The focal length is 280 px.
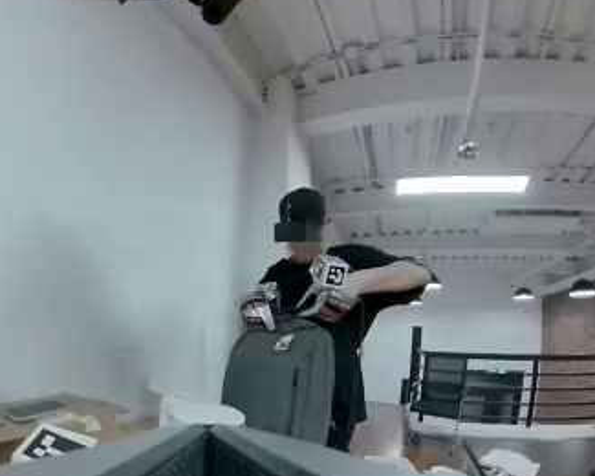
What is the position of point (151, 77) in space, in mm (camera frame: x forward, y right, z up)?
(1003, -557, 704)

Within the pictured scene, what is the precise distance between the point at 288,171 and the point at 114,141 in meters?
1.107

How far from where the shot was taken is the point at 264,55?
6.290 feet

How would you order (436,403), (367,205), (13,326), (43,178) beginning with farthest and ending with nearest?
(367,205) → (436,403) → (43,178) → (13,326)

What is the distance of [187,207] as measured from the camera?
1.143m

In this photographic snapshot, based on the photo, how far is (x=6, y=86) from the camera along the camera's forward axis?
440 millimetres

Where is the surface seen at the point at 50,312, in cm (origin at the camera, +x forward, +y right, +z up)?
(50.0, -62.3, -17.1)

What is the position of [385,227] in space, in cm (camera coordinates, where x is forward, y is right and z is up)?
(526.9, 159.9, 20.1)

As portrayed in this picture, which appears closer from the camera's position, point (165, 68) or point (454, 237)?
point (165, 68)

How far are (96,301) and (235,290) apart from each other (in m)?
0.853

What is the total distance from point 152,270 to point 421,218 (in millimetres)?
4679

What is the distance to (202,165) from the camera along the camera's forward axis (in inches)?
50.89

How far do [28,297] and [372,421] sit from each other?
4.177 metres

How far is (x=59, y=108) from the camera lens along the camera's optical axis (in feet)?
1.966

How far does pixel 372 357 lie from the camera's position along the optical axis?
5.540 metres

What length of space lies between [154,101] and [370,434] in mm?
3763

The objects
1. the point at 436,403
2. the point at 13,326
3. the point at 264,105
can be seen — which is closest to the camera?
the point at 13,326

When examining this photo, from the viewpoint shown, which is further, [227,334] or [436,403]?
[436,403]

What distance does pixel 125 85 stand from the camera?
0.864 m

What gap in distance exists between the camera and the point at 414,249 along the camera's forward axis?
5.215 meters

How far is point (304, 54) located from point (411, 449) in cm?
366.6

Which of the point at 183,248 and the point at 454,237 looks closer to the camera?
the point at 183,248

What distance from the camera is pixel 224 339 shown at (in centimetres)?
130.2
